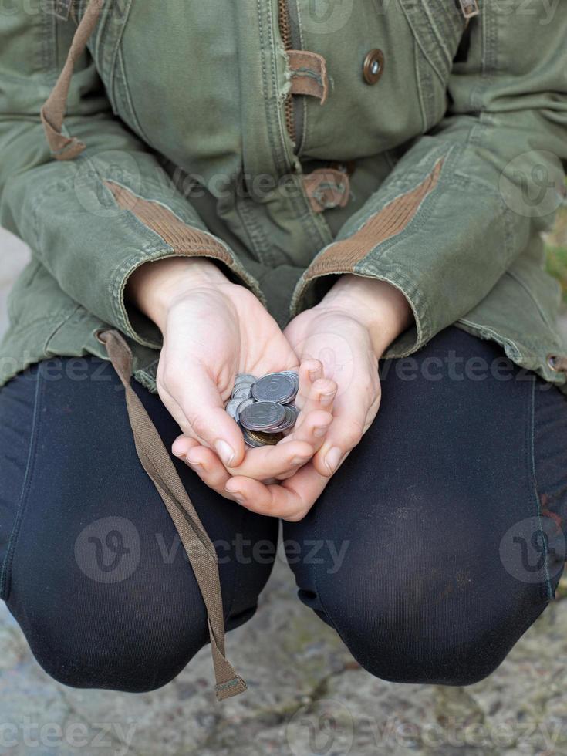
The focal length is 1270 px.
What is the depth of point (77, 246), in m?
0.612
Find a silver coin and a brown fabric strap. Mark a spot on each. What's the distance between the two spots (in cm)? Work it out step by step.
Silver coin: at (262, 416), depth: about 55.7 cm
Brown fabric strap: at (177, 512), depth: about 56.6 cm
Offset in the image plane: about 5.8 cm
Depth offset = 56.6 - 55.7 = 0.9 cm
Straight-line distance = sqrt(offset in the image plane^2 + depth offset^2) = sqrt(5.8^2 + 0.9^2) = 5.9 cm
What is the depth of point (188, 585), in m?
0.567
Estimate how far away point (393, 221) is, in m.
0.618
